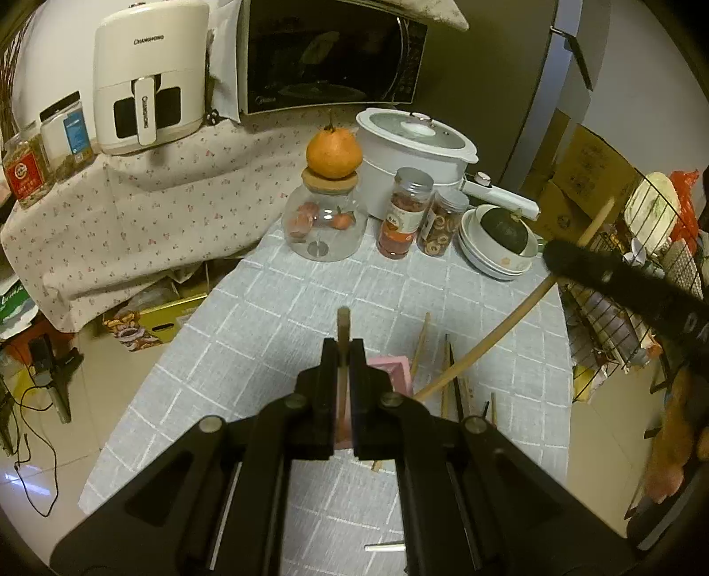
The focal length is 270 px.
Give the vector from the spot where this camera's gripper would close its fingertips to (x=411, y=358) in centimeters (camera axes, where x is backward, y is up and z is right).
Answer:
(-20.7, -6.8, 9.0)

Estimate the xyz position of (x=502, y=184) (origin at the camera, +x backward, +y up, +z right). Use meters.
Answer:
(-0.653, 0.273, 0.459)

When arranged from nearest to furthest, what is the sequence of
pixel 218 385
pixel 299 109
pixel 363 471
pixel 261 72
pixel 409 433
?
1. pixel 409 433
2. pixel 363 471
3. pixel 218 385
4. pixel 261 72
5. pixel 299 109

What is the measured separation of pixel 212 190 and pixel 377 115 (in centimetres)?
36.0

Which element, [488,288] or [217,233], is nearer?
[488,288]

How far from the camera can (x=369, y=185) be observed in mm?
460

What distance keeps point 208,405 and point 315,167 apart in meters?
0.327

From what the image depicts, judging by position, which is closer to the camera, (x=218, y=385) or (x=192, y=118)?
(x=218, y=385)

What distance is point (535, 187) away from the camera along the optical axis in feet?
2.441

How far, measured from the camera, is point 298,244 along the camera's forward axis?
1.370 feet

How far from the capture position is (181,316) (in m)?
0.505

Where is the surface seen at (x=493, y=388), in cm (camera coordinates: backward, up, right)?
(-31.5, -15.2, 21.0)

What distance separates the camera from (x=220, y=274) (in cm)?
59.0

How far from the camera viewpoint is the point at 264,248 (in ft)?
1.406

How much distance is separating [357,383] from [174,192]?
1.723ft

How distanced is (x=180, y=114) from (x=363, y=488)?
0.615 meters

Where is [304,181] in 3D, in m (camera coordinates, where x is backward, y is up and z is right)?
(-0.362, 0.136, -0.053)

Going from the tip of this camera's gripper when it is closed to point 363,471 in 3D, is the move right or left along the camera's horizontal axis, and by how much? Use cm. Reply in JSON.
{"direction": "right", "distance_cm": 2.2}

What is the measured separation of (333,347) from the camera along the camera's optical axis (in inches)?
4.33

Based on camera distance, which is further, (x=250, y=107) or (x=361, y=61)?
(x=361, y=61)

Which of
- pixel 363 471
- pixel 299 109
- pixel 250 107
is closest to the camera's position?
pixel 363 471

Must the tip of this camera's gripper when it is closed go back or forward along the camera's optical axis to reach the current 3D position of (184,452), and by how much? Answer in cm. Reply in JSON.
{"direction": "back", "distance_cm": 7.9}

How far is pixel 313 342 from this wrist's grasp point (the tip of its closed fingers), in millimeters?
213

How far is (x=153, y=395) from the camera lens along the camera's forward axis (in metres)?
0.250

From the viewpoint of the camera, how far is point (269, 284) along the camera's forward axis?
38.4cm

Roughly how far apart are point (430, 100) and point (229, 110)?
0.621 metres

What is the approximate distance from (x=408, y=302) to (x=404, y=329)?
0.048 metres
